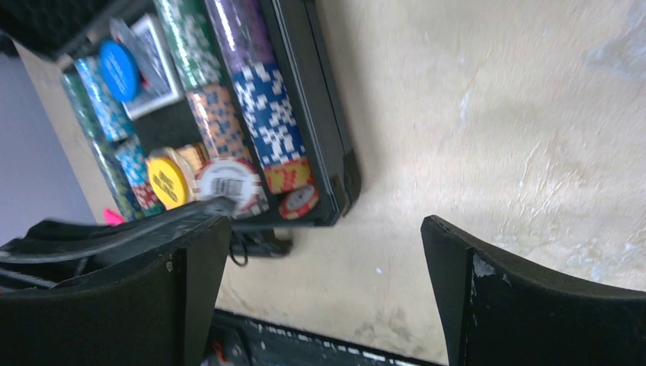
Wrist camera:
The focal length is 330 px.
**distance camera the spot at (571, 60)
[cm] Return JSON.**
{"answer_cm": 18.2}

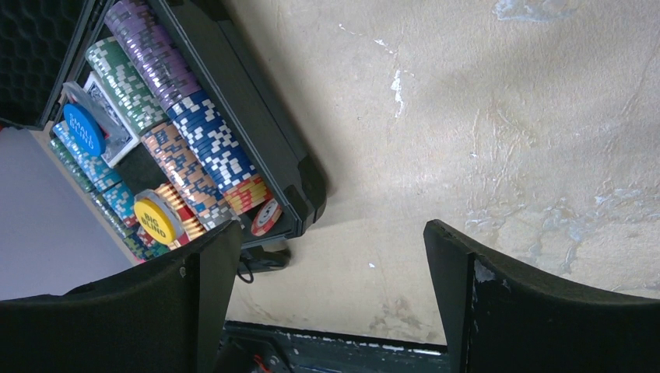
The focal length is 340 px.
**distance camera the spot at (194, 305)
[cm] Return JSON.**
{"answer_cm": 10.0}

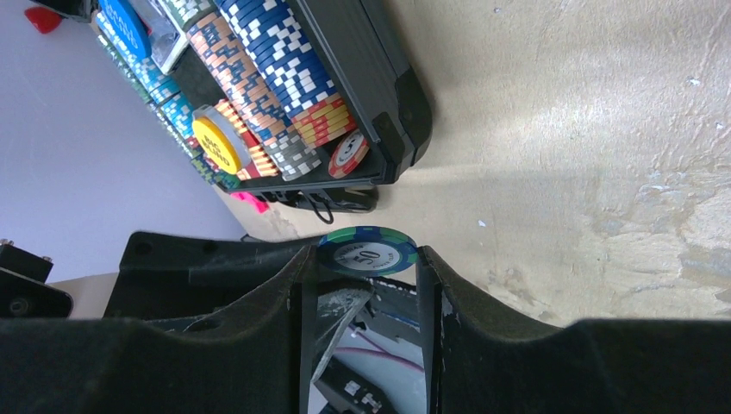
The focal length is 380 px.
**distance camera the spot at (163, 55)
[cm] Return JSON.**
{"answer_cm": 28.8}

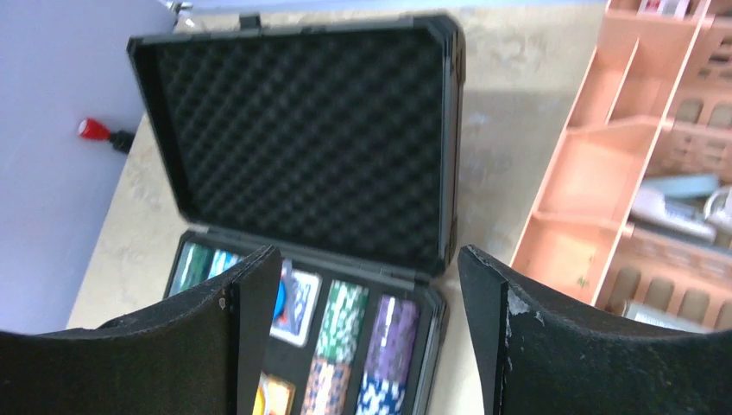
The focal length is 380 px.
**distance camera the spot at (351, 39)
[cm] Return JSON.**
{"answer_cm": 27.9}

